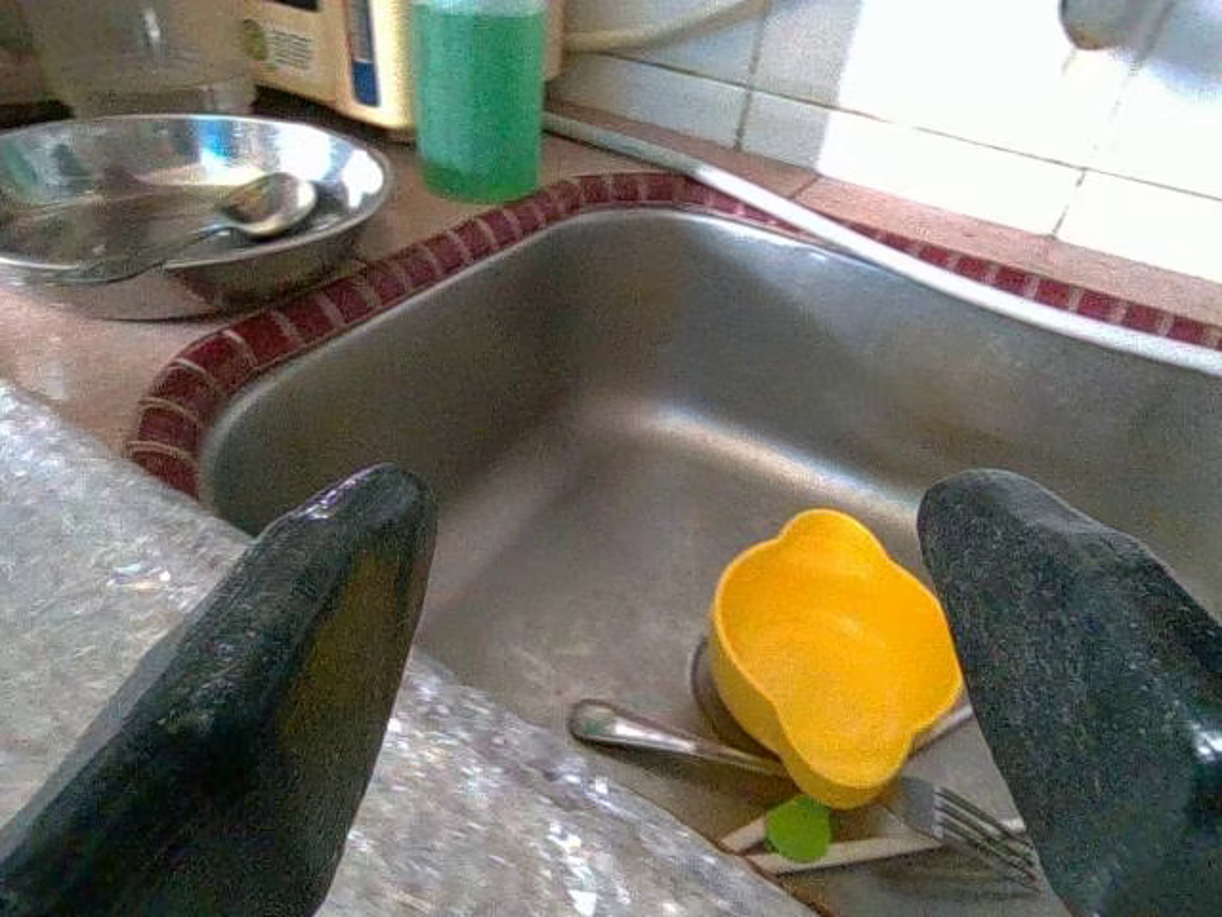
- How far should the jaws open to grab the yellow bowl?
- 10.3 cm.
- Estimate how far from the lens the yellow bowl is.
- 34.3 cm.
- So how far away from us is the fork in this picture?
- 30.5 cm.
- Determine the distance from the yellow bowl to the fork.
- 7.5 cm.
